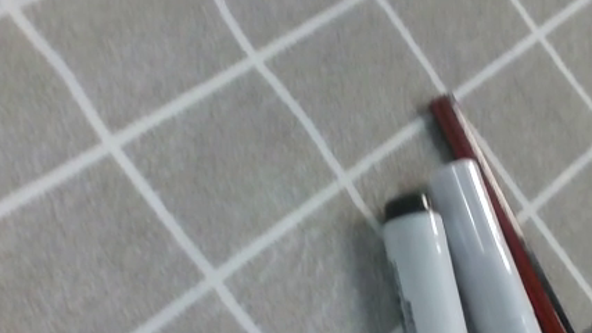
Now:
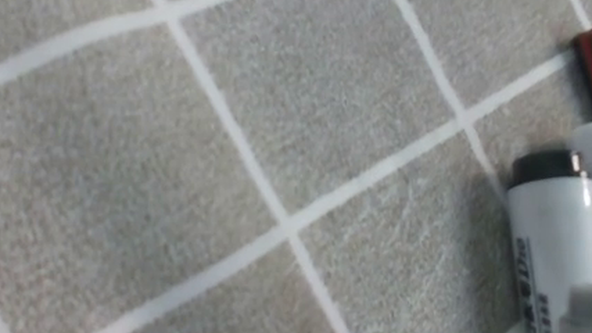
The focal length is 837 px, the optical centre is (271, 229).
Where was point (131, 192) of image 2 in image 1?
[97, 273]
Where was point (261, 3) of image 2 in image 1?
[179, 123]
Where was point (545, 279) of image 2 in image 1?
[408, 289]
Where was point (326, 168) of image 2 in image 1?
[239, 234]
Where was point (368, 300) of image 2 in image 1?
[279, 324]
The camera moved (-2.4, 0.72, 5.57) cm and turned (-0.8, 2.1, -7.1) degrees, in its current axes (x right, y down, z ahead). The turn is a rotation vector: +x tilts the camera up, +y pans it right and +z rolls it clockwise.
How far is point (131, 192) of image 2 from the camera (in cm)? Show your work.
In image 1: (97, 273)
Lens distortion: small
With the camera's turn undone = (97, 273) rotated by (0.8, -2.1, 7.1) degrees = (61, 238)
Disparity in x = 61 - 131 = -70 px
Pixels from centre = 61 - 271 = -210 px
Depth = (focal length · move right - pixels from centre · move ahead) / disparity = (837 · (-2.4) - (-210) · 5.57) / (-70) = (-2008.8 - (-1169.7)) / (-70) = -839.1 / (-70) = 12.0 cm
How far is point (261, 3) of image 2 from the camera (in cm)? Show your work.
In image 1: (179, 123)
Lens distortion: small
With the camera's turn undone = (179, 123) rotated by (0.8, -2.1, 7.1) degrees = (162, 98)
Disparity in x = 162 - 261 = -99 px
Pixels from centre = 162 - 271 = -109 px
Depth = (focal length · move right - pixels from centre · move ahead) / disparity = (837 · (-2.4) - (-109) · 5.57) / (-99) = (-2008.8 - (-607.13)) / (-99) = -1401.67 / (-99) = 14.2 cm
